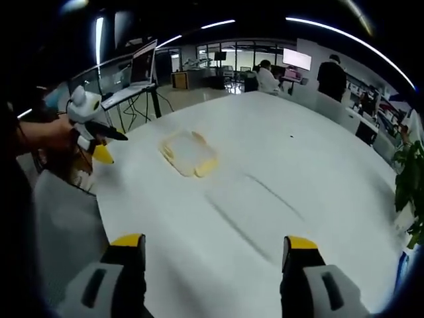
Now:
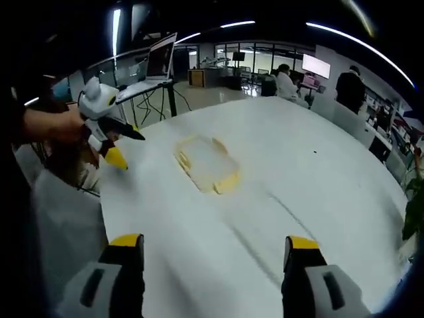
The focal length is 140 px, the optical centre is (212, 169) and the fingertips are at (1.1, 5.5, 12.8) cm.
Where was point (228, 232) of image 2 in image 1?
[209, 208]
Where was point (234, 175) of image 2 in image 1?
[213, 161]
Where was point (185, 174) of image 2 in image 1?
[169, 164]
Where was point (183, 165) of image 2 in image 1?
[167, 157]
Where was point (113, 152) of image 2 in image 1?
[101, 150]
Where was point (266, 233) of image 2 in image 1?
[246, 209]
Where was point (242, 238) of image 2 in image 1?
[222, 213]
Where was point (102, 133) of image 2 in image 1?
[89, 134]
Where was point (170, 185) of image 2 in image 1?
[156, 174]
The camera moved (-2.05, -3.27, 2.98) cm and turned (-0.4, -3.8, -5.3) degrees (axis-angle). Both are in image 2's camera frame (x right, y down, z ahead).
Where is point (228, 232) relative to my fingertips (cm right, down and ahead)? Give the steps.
Same point in image 1: (209, 208)
Lens distortion: too large to triangulate
Depth by eye ≈ 21.0 cm
Right of the camera ≈ 2.5 cm
Down from the camera ≈ 10.3 cm
From the fingertips = (right, down, depth) - fingertips = (2.5, 10.3, 21.0) - (1.1, 5.5, 12.8) = (1.4, 4.8, 8.2) cm
Is that point where the fingertips would close? no
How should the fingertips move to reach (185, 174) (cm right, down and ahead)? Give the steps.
Same point in image 1: (169, 164)
Lens distortion: too large to triangulate
Depth by eye ≈ 30.5 cm
Right of the camera = (x - centre x) · depth / focal length = (185 - 212) · 30.5 / 140 = -5.9 cm
Down from the camera = (y - centre y) · depth / focal length = (174 - 169) · 30.5 / 140 = 1.1 cm
From the fingertips = (right, down, depth) - fingertips = (-5.9, 1.1, 30.5) - (1.1, 5.5, 12.8) = (-7.0, -4.4, 17.7) cm
Is that point where the fingertips would close? no
